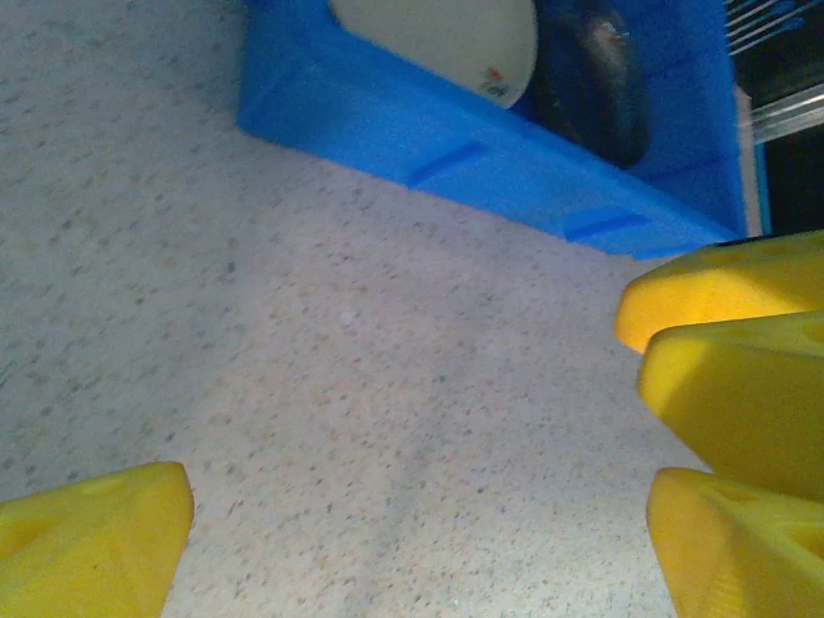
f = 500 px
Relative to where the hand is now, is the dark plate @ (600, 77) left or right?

right

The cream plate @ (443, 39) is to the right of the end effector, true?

Yep.

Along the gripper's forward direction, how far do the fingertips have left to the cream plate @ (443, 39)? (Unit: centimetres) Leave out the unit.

25.8

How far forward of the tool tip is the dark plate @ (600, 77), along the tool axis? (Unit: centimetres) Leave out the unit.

39.4

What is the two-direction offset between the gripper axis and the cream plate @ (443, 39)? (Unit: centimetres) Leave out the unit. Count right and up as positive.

1.2, 8.1

